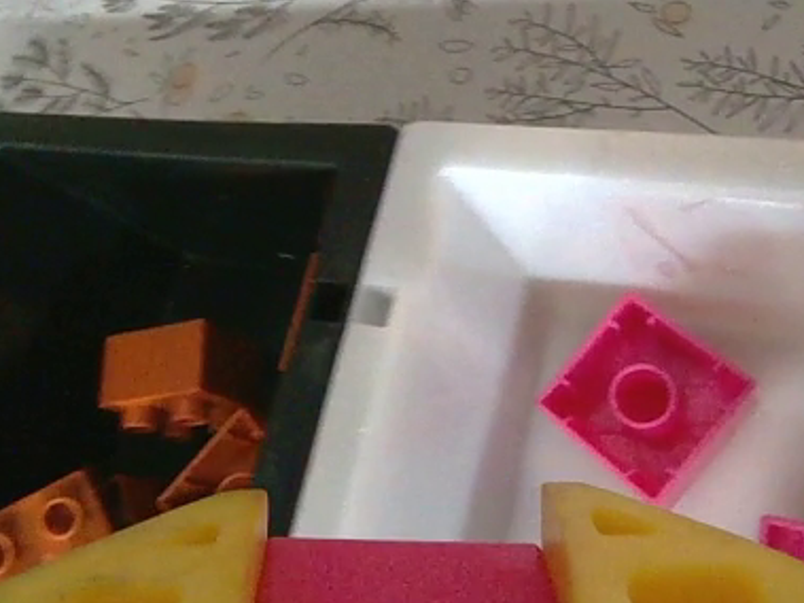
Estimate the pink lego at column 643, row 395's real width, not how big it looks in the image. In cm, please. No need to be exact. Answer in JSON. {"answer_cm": 3}
